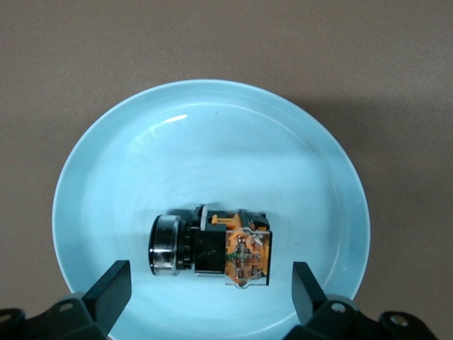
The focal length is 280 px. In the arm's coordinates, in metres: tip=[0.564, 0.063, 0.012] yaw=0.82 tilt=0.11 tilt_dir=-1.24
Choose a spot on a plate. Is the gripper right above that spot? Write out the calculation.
Plate: pixel (212, 135)
Going straight down, the gripper lands at: (211, 276)
Error right in the picture: about 0.002 m
Error up in the picture: about 0.083 m
Picture right, in the arm's axes = (cos(yaw), sin(yaw)) = (cos(0.82), sin(0.82)) = (0.682, 0.731)
Picture up, in the arm's axes = (-sin(yaw), cos(yaw)) = (-0.731, 0.682)
Move = error right * picture right + error up * picture up = 0.002 * (0.682, 0.731) + 0.083 * (-0.731, 0.682) = (-0.059, 0.058) m
Goal = tip + move = (0.564, 0.063) + (-0.059, 0.058) = (0.505, 0.121) m
Distance to move = sqrt((-0.059)^2 + 0.058^2) = 0.083 m
Lined up (within 0.02 m)? 0.083 >= 0.02, so no
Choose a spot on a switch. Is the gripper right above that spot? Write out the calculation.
Switch: pixel (212, 250)
Going straight down, the gripper lands at: (211, 276)
Error right in the picture: about 0.002 m
Error up in the picture: about 0.023 m
Picture right, in the arm's axes = (cos(yaw), sin(yaw)) = (cos(0.82), sin(0.82)) = (0.682, 0.731)
Picture up, in the arm's axes = (-sin(yaw), cos(yaw)) = (-0.731, 0.682)
Move = error right * picture right + error up * picture up = 0.002 * (0.682, 0.731) + 0.023 * (-0.731, 0.682) = (-0.015, 0.017) m
Goal = tip + move = (0.564, 0.063) + (-0.015, 0.017) = (0.549, 0.080) m
Distance to move = sqrt((-0.015)^2 + 0.017^2) = 0.023 m
Lined up (within 0.02 m)? 0.023 >= 0.02, so no
